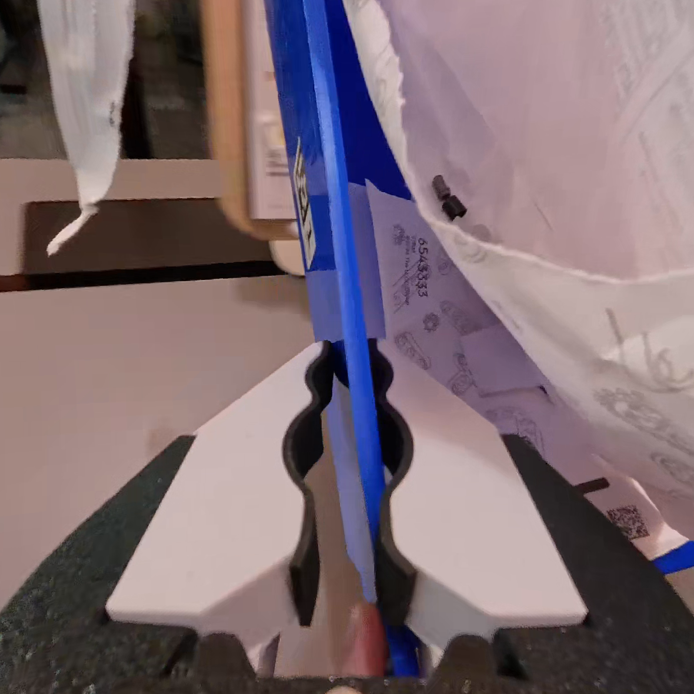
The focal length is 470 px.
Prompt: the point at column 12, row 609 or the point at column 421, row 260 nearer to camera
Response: The point at column 12, row 609.

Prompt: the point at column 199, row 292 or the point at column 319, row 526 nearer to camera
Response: The point at column 319, row 526.

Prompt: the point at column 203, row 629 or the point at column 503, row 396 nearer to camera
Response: The point at column 203, row 629.

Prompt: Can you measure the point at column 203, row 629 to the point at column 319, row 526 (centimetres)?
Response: 36.1 cm.

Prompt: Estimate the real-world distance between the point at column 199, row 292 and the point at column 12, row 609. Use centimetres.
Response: 46.3 cm.

